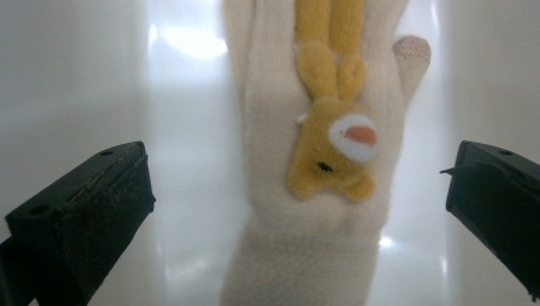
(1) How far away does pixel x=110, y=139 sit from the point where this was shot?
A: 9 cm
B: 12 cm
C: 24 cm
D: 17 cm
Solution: D: 17 cm
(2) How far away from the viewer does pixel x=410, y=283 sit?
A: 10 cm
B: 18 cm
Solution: B: 18 cm
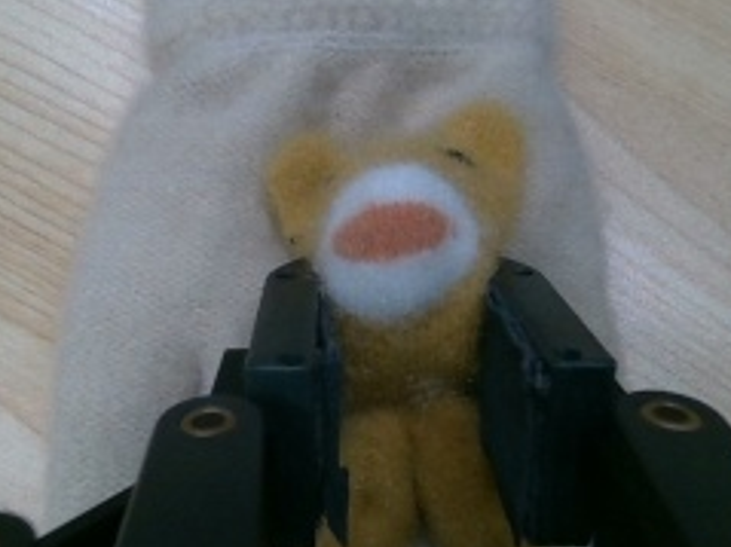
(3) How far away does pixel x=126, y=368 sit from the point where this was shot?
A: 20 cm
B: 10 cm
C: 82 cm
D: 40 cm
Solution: B: 10 cm
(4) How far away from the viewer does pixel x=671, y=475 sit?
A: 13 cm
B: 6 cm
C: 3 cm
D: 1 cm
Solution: B: 6 cm
